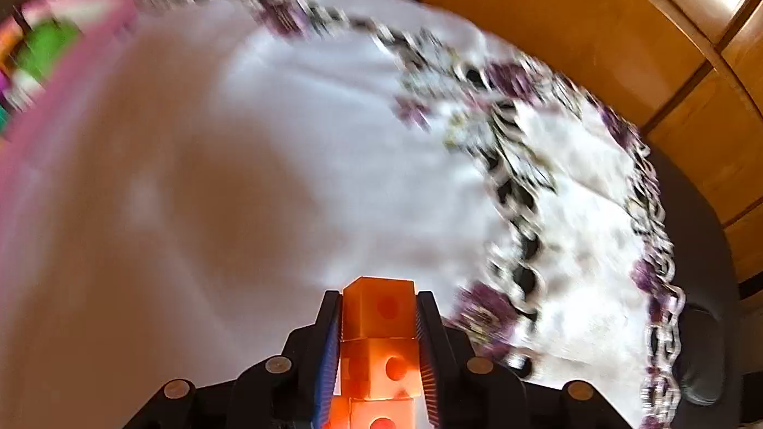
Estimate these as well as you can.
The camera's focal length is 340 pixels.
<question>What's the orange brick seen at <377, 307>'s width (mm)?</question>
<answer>24</answer>
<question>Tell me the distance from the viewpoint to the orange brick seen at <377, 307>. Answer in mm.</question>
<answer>104</answer>
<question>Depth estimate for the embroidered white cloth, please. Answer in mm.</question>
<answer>173</answer>
